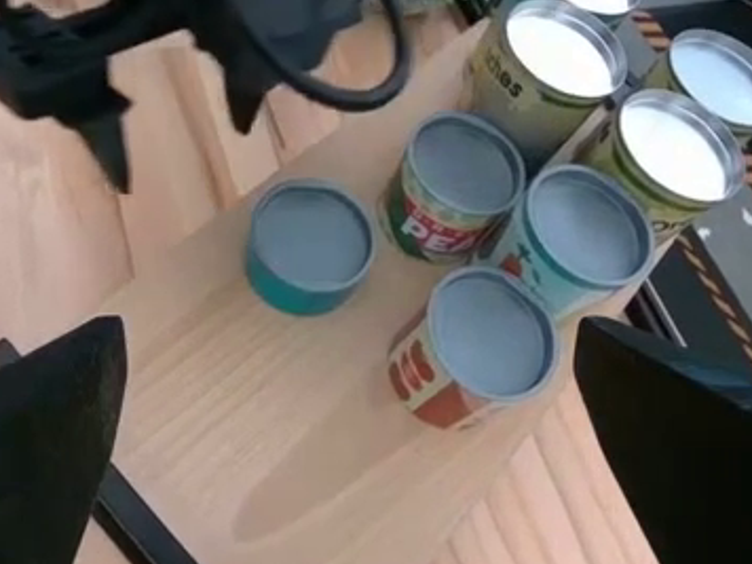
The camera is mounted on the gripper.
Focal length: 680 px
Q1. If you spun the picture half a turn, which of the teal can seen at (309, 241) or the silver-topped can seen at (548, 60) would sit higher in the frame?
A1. The teal can.

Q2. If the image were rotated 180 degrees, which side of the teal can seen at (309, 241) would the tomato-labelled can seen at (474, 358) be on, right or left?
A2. Left.

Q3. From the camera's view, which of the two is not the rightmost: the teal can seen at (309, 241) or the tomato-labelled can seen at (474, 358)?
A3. The teal can.

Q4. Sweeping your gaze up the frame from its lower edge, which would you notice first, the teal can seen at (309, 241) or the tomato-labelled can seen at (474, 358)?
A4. The tomato-labelled can.

